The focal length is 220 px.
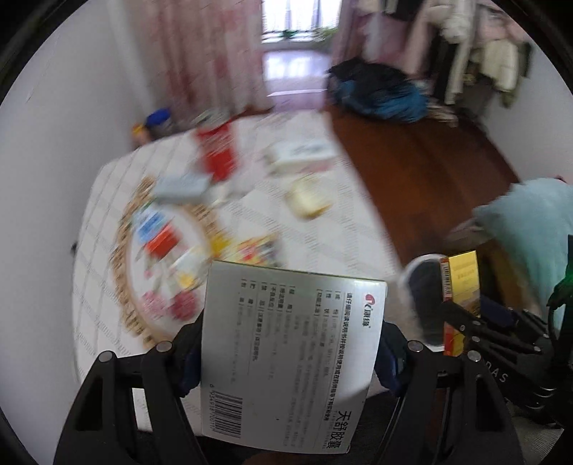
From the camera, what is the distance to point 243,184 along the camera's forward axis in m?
0.35

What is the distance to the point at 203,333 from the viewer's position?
77mm

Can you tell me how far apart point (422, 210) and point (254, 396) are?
1034 millimetres

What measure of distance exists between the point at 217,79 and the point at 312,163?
0.99m

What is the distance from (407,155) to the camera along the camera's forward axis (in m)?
1.03

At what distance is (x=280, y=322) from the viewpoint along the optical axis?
77 mm

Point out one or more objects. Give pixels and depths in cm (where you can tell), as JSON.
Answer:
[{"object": "window", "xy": [299, 16]}, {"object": "white medicine box", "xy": [292, 354], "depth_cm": 7.3}]

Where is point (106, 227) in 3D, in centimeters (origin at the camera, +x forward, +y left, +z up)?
(30.7, 33.2, 1.4)

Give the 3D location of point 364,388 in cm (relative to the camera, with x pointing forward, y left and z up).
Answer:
(7.0, -3.2, -6.4)

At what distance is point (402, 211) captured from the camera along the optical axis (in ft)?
2.83

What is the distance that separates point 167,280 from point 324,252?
225 millimetres

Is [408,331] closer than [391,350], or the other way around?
[391,350]

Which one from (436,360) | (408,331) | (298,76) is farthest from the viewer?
(298,76)

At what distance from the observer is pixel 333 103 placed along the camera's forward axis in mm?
1229

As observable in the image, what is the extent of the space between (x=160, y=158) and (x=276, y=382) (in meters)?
0.45

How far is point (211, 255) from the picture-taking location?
0.954ft

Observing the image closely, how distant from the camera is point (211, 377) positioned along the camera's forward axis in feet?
0.23

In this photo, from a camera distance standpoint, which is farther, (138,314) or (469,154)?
(469,154)
